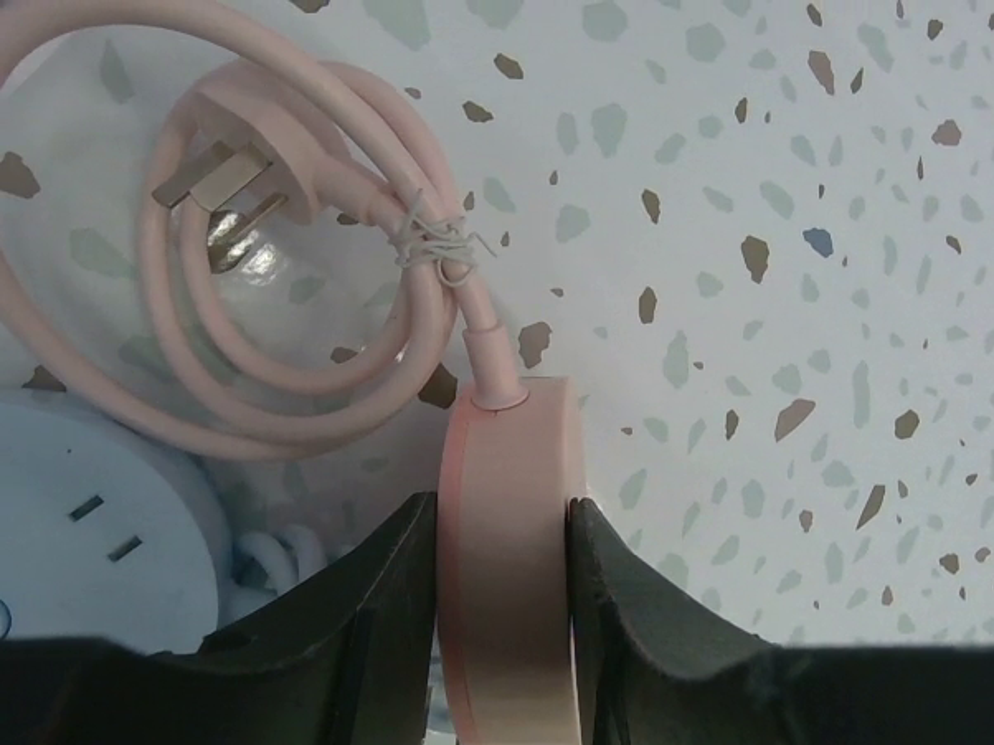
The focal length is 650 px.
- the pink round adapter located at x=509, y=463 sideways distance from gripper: Right 0.2 cm.
